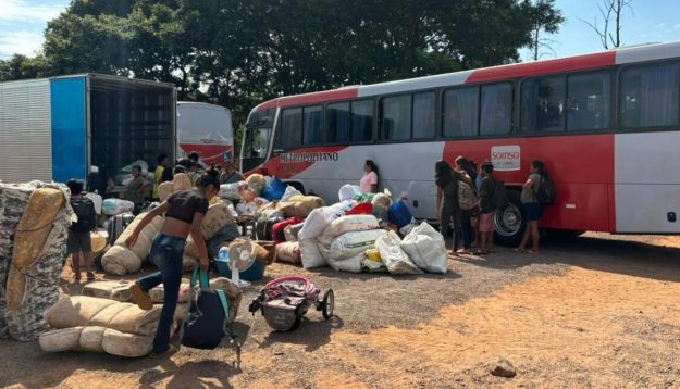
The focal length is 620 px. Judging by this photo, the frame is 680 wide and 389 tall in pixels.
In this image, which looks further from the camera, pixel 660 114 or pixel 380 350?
pixel 660 114

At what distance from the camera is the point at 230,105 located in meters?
27.3

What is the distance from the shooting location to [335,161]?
1458cm

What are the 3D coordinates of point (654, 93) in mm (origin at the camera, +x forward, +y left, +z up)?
(9166, -4709, 1508)

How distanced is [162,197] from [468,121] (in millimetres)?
5770

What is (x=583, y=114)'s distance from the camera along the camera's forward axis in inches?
396

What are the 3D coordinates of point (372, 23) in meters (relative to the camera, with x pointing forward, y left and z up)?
(22.82, -1.20, 6.26)

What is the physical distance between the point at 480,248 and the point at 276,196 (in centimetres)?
566

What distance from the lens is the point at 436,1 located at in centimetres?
2174

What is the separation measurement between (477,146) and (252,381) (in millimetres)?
7984

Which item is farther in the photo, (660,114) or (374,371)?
(660,114)

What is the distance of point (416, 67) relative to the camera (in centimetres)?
2170

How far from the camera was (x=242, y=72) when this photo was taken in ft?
84.8

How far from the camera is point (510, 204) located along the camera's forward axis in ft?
37.3

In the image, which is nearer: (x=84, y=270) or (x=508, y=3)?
(x=84, y=270)

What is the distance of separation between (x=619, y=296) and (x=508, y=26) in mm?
16900

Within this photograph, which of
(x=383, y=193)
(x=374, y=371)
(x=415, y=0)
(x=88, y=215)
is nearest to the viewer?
(x=374, y=371)

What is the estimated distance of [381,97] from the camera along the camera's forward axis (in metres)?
13.4

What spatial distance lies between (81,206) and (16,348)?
9.88 ft

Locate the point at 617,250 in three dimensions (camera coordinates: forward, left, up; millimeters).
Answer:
(11230, -5098, -1029)

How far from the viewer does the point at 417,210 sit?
12841mm

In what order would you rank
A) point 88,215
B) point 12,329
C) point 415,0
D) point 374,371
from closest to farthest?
point 374,371, point 12,329, point 88,215, point 415,0

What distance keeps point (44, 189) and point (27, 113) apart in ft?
33.0
